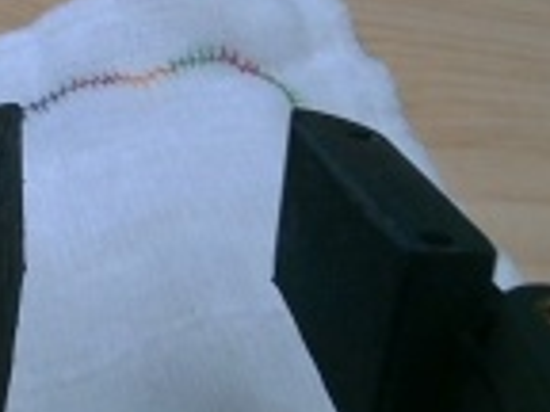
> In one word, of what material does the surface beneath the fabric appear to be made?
Wood
> which one is more distant pixel [311, 341] or the cloth located at [147, 265]
Use a full sentence.
Depth comparison of pixel [311, 341] and the cloth located at [147, 265]: the farther is the cloth located at [147, 265].
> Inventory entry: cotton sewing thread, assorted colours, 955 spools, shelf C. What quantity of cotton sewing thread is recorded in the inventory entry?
955 spools
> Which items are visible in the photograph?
Cloth, gripper jaws and wooden surface
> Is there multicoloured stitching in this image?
Yes, a line of multicoloured stitching is present.
